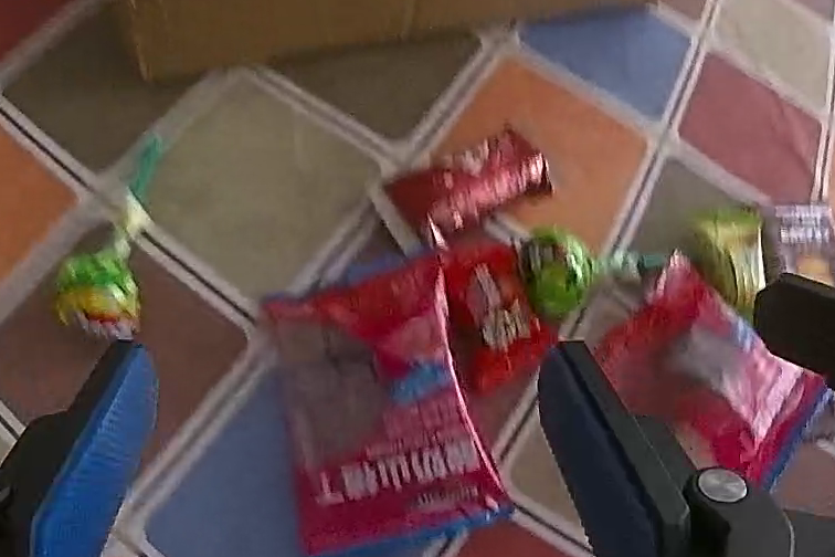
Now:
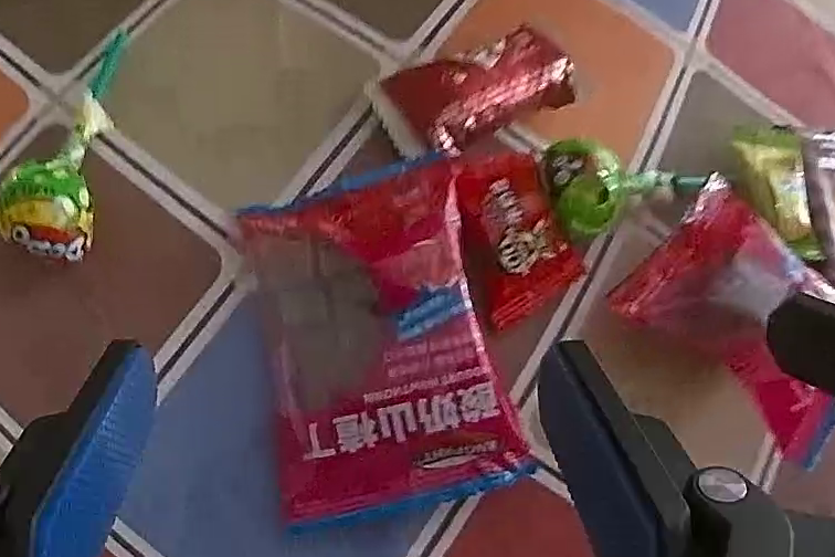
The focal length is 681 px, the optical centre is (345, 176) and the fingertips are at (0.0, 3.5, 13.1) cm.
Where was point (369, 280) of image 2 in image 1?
[371, 354]
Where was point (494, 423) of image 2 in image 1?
[476, 473]
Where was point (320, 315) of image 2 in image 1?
[330, 384]
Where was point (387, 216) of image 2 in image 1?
[386, 300]
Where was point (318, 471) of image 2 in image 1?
[329, 513]
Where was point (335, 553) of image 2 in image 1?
out of view
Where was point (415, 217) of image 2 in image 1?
[410, 301]
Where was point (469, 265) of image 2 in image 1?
[455, 341]
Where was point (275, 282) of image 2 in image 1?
[293, 357]
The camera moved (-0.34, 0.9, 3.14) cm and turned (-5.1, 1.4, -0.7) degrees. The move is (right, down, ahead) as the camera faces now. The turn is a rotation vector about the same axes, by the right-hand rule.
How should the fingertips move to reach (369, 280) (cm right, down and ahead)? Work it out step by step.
In image 1: (371, 354)
Lens distortion: small
Without the rotation = (371, 354) rotated by (5.1, -1.4, 0.7) degrees = (352, 291)
Disparity in x = 352 - 369 = -17 px
Pixels from centre = 352 - 345 = 7 px
Depth = (focal length × move right - pixels from centre × move ahead) / disparity = (681 × (-0.34) - 7 × 3.14) / (-17) = (-231.54 - 21.98) / (-17) = -253.52 / (-17) = 14.9 cm
Right of the camera = (x - centre x) × depth / focal length = (369 - 345) × 14.9 / 681 = 0.5 cm
Down from the camera = (y - centre y) × depth / focal length = (280 - 176) × 14.9 / 681 = 2.3 cm
Offset = (right, down, depth) - fingertips = (0.5, 2.3, 14.9) - (0.0, 3.5, 13.1) = (0.5, -1.2, 1.8) cm
Between the fingers? no
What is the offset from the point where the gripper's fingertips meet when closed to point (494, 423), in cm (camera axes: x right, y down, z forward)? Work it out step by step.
In image 1: (476, 473)
Lens distortion: large, but it mostly cancels out here
Without the rotation = (476, 473) rotated by (5.1, -1.4, 0.7) degrees = (452, 404)
Disparity in x = 452 - 494 = -42 px
Pixels from centre = 452 - 345 = 107 px
Depth = (focal length × move right - pixels from centre × move ahead) / disparity = (681 × (-0.34) - 107 × 3.14) / (-42) = (-231.54 - 335.98) / (-42) = -567.52 / (-42) = 13.5 cm
Right of the camera ≈ 3.1 cm
Down from the camera ≈ 5.2 cm
Offset = (right, down, depth) - fingertips = (3.1, 5.2, 13.5) - (0.0, 3.5, 13.1) = (3.1, 1.7, 0.4) cm
Between the fingers? maybe
